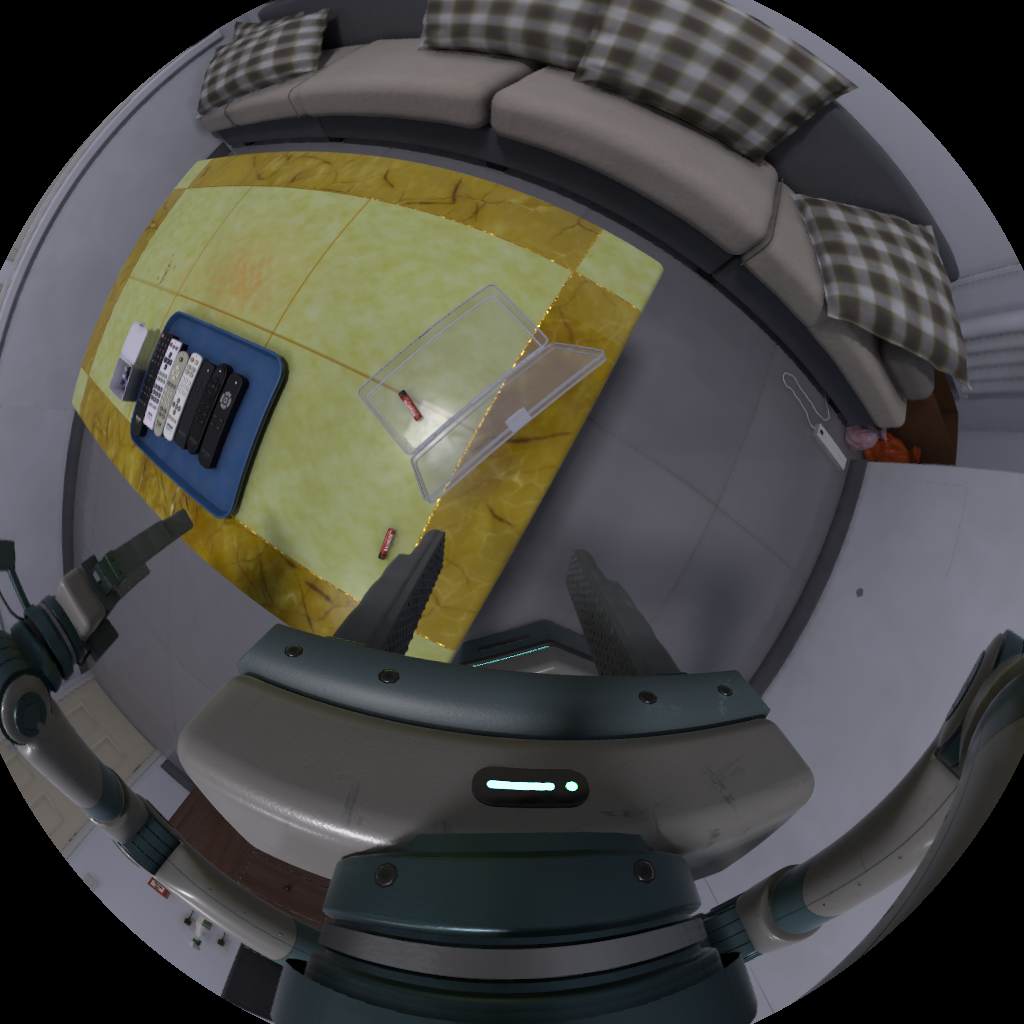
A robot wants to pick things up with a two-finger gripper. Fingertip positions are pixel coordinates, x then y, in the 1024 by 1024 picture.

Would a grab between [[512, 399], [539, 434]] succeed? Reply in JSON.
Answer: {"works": true}

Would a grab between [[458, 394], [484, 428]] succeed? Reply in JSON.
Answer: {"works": false, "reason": "misses"}

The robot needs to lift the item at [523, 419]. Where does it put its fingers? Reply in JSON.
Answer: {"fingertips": [[514, 403], [537, 430]]}

